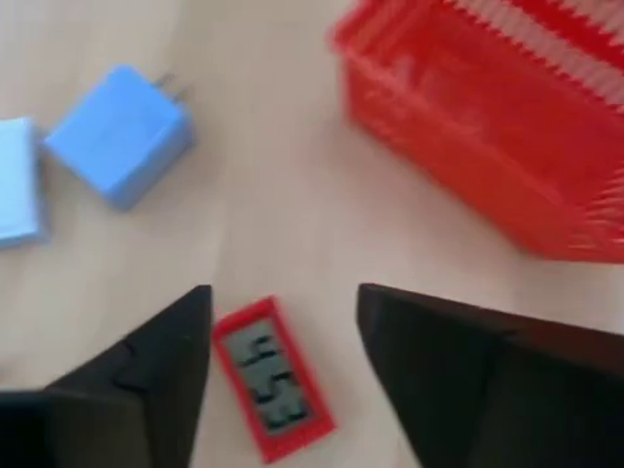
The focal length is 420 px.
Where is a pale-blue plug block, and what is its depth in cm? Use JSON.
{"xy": [124, 137], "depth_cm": 19.5}
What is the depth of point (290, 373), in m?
0.191
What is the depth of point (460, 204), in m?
0.213
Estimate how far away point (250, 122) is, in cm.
22.6
